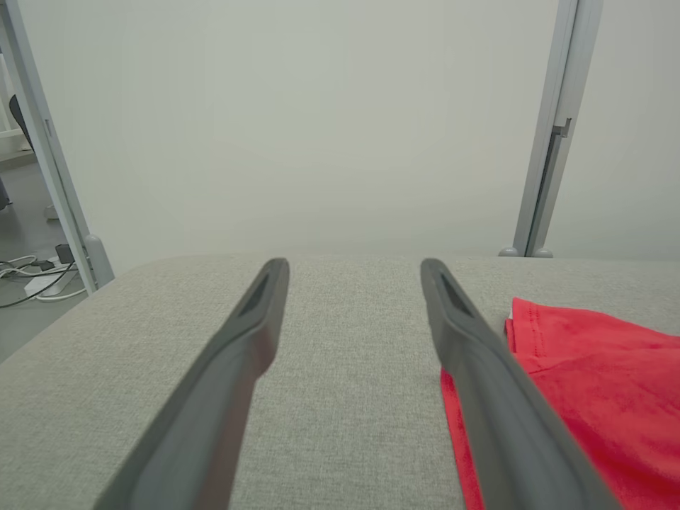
the spot at (x=389, y=94) distance from viewpoint - 61.6 cm.
the spot at (x=404, y=477) distance from viewpoint - 19.6 cm.
camera-to-spot at (x=669, y=171) distance - 59.2 cm.
farther one between the spot at (x=222, y=100) and the spot at (x=52, y=398) - The spot at (x=222, y=100).
depth reading for the spot at (x=156, y=369) - 28.8 cm.
the spot at (x=366, y=156) depth value - 67.6 cm.
